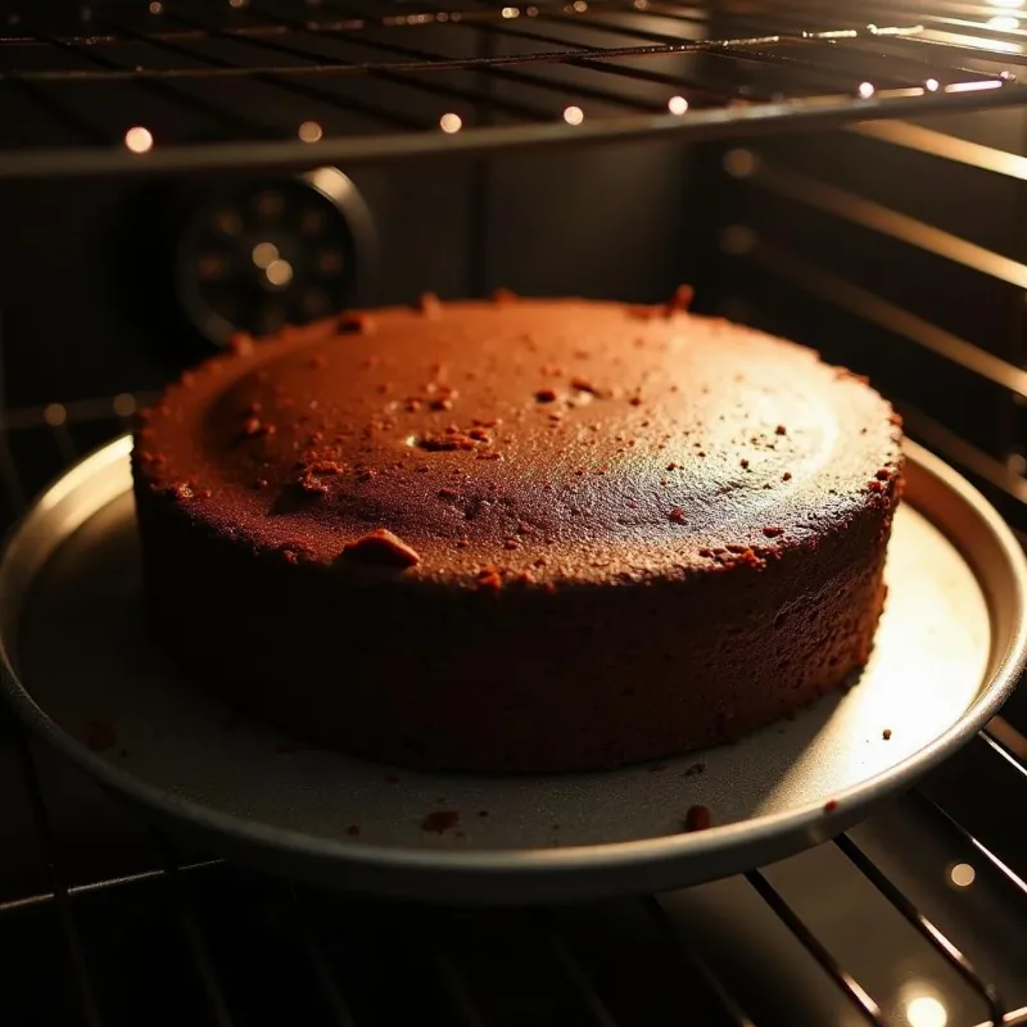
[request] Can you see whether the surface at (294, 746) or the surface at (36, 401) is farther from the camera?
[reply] The surface at (36, 401).
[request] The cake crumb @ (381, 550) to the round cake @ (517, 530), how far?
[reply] 4.2 cm.
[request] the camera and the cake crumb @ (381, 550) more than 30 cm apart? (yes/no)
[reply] Yes.
